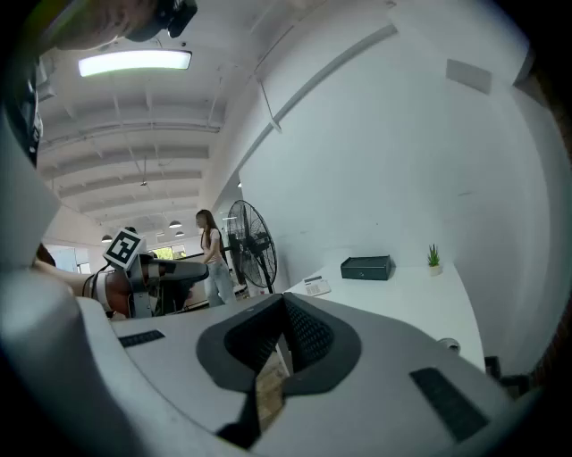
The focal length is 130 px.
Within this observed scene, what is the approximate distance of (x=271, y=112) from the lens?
1150 millimetres

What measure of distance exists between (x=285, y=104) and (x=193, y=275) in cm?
146.6

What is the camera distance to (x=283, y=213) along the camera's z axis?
1.37 m

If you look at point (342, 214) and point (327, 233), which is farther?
point (327, 233)

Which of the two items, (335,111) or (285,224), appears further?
(285,224)

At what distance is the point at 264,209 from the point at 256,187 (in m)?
0.33

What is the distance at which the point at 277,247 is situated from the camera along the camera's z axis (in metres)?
1.54

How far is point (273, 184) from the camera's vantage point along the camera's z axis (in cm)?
142.9

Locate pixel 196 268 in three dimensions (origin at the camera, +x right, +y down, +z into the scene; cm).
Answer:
(-16.3, 7.6, 21.5)

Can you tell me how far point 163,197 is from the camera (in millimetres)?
4120

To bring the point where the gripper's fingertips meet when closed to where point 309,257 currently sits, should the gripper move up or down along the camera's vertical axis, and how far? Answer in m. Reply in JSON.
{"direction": "down", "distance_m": 0.221}

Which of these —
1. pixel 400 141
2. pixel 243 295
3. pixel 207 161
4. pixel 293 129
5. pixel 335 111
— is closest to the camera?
pixel 400 141

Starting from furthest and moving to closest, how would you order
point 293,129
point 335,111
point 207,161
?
point 207,161, point 293,129, point 335,111

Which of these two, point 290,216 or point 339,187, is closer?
point 339,187

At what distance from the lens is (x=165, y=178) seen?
11.491 ft

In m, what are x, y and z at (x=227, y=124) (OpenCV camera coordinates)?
(-1.130, -2.000, 2.140)

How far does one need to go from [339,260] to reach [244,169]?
179.4 centimetres

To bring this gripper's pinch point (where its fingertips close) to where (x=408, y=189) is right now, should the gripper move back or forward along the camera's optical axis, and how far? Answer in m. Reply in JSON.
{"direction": "forward", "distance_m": 0.448}

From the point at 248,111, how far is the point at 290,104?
3.121ft

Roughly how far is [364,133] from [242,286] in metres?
3.50

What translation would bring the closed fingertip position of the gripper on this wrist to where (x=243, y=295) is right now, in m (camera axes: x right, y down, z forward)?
(-0.958, 1.535, 2.732)

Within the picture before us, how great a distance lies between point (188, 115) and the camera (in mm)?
1831

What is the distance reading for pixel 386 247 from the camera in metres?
0.69

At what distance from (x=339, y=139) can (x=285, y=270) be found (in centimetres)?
133.5

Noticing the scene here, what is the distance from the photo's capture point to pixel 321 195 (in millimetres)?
994

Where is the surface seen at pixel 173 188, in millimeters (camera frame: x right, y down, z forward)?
(-4215, -1447, 4151)

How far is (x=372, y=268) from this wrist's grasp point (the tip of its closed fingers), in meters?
0.71
